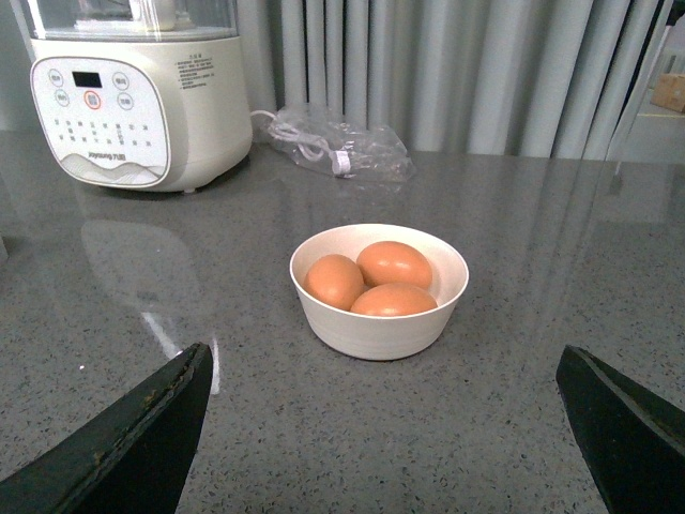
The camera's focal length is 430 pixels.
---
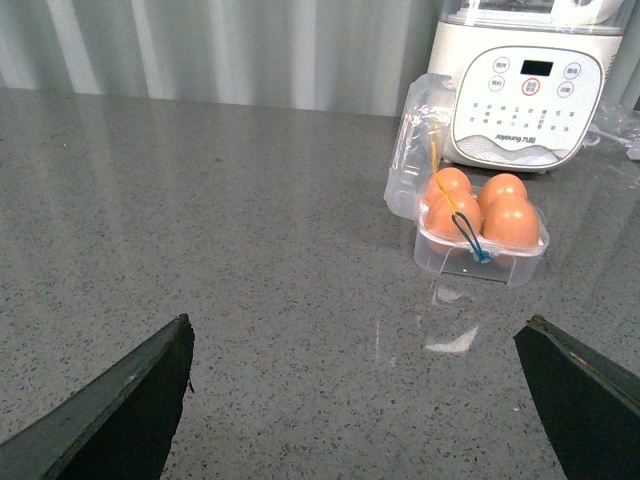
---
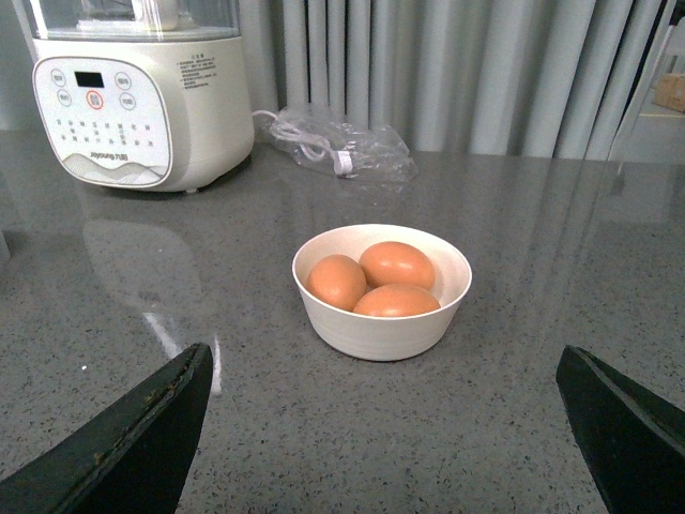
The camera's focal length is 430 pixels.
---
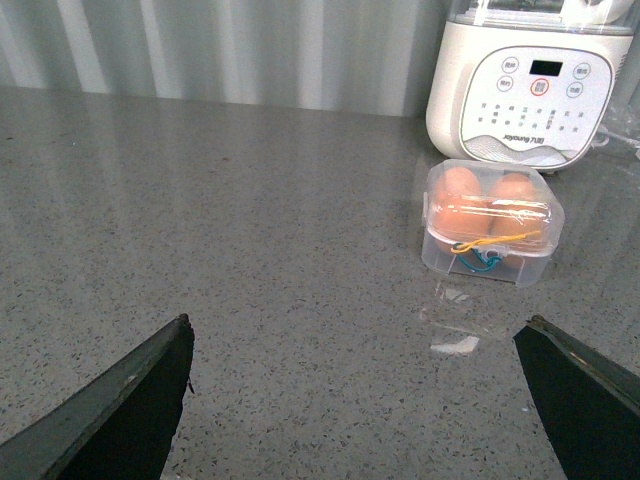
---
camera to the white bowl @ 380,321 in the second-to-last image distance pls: 240 mm.
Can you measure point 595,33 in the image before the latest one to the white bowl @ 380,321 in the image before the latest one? 571 mm.
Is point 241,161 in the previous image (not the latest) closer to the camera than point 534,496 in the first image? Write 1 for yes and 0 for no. 0
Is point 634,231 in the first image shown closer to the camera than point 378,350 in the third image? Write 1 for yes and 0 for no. 0
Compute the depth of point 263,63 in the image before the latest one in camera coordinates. 645 mm.
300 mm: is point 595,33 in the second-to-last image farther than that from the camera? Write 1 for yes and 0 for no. 1
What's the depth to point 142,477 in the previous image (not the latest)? 73 mm.
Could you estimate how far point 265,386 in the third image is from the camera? 256 mm.
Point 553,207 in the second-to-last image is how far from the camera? 498 mm.
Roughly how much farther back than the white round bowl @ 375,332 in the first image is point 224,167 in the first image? 273 mm.
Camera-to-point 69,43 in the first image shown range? 411 mm.
